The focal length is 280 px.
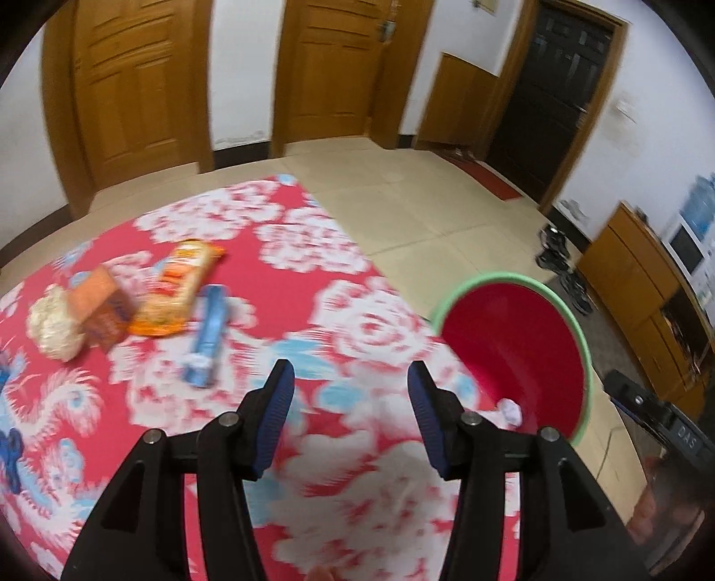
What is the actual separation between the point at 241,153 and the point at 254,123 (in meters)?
0.201

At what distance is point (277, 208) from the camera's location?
11.61 inches

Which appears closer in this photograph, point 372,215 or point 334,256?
point 334,256

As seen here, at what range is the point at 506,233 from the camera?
1437mm

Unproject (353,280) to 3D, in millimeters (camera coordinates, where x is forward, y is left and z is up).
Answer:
(244, 1, 14)

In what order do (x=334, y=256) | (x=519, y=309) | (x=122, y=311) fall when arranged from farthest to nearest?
1. (x=519, y=309)
2. (x=334, y=256)
3. (x=122, y=311)

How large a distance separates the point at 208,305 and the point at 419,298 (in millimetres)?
878

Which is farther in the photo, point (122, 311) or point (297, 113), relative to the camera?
point (297, 113)

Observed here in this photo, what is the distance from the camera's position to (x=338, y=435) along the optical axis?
160mm

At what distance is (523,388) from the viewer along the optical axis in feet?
1.258

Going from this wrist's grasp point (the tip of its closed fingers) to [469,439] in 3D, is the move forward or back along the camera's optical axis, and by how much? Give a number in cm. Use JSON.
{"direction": "back", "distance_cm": 6.5}

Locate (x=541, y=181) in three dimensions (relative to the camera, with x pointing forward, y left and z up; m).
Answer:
(1.813, -1.615, 0.986)

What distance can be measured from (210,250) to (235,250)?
32mm

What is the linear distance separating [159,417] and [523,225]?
201.0 cm

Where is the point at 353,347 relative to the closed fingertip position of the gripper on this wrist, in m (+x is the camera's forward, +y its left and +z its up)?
(0.072, 0.000, -0.003)

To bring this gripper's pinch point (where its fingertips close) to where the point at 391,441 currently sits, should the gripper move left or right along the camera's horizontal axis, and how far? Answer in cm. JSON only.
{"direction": "right", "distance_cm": 2.4}

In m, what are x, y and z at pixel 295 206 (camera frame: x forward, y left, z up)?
(0.303, 0.069, 0.105)

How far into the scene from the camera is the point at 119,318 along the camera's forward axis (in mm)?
156

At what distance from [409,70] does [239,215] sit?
188.7 centimetres

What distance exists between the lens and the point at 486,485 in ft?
0.155

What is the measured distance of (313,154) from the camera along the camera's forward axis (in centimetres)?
161.0

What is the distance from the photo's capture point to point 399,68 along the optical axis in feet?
4.640

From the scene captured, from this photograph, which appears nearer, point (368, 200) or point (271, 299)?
point (271, 299)

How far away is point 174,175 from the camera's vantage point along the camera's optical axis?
4.155ft

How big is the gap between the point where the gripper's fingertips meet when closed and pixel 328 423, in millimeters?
60

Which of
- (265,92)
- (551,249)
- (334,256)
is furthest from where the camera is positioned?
(551,249)

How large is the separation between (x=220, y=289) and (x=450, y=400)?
6.57 inches
